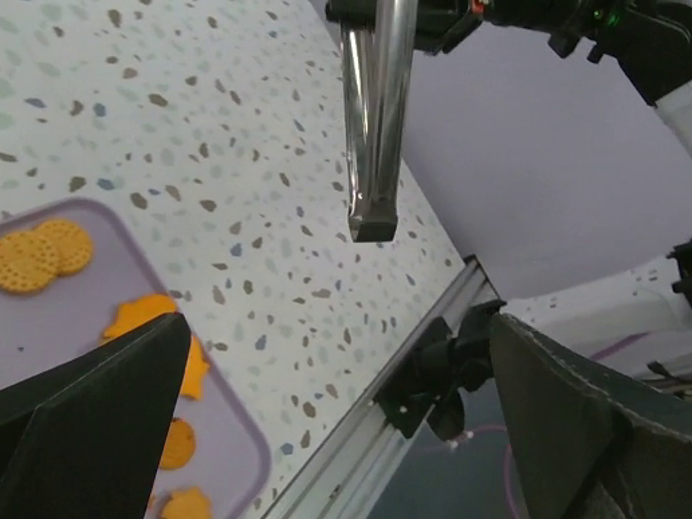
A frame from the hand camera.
Question: If the left and right halves of the photo were swapped, would the part of the lilac tray at (54, 326) end up in the left half?
Answer: No.

Question: With the gripper at the image centre, which of its sides is more likely to bump the lilac tray at (54, 326), right or left?
Answer: Left.

Question: If the camera rolled a half turn around its lens axis, which side of the image would the round chip cookie at (24, 256) be on, right or left?
Answer: Right.

